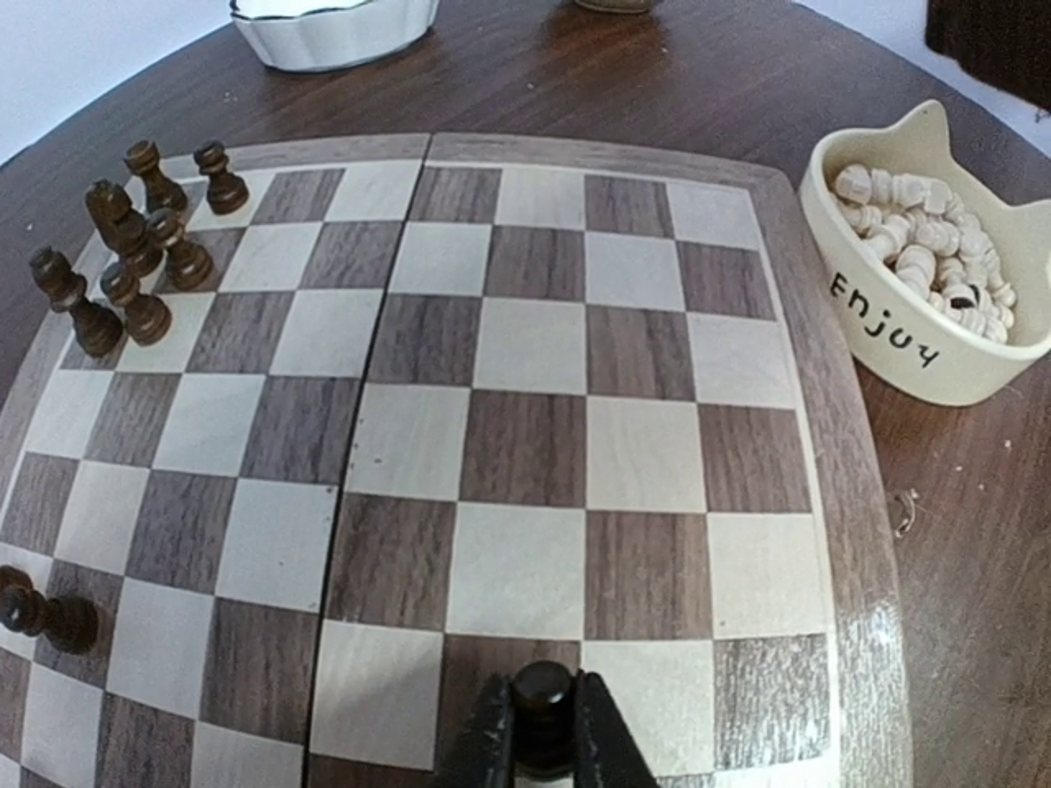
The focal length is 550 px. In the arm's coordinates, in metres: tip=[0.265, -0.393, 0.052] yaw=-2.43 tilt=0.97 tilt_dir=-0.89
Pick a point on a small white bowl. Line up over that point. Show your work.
Small white bowl: pixel (925, 353)
Where the gripper would land: (547, 696)
Offset right in the picture ≈ 0.133 m
Offset up in the picture ≈ 0.097 m
Picture right, in the arm's axes = (cos(yaw), sin(yaw)) = (cos(-2.43), sin(-2.43)) = (-0.757, -0.653)
Picture up, in the arm's axes = (-sin(yaw), cos(yaw)) = (0.653, -0.757)
Move = offset right × picture right + offset up × picture up = 0.133 × (-0.757, -0.653) + 0.097 × (0.653, -0.757) = (-0.037, -0.160) m
Target = tip + move = (0.265, -0.393) + (-0.037, -0.160) = (0.228, -0.553) m
Length of the move = √((-0.037)² + (-0.160)²) = 0.164 m
Lined up before moving (within 0.02 m)? 0.164 ≥ 0.02, so no
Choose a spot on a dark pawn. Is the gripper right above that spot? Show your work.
Dark pawn: pixel (227, 189)
Where the gripper would land: (547, 696)
Offset right in the picture ≈ -0.115 m
Offset up in the picture ≈ 0.151 m
Picture right, in the arm's axes = (cos(yaw), sin(yaw)) = (cos(-2.43), sin(-2.43)) = (-0.757, -0.653)
Picture up, in the arm's axes = (-sin(yaw), cos(yaw)) = (0.653, -0.757)
Move = offset right × picture right + offset up × picture up = -0.115 × (-0.757, -0.653) + 0.151 × (0.653, -0.757) = (0.186, -0.039) m
Target = tip + move = (0.265, -0.393) + (0.186, -0.039) = (0.451, -0.432) m
Length of the move = √(0.186² + (-0.039)²) = 0.190 m
Lined up (within 0.02 m)? 0.190 ≥ 0.02, so no
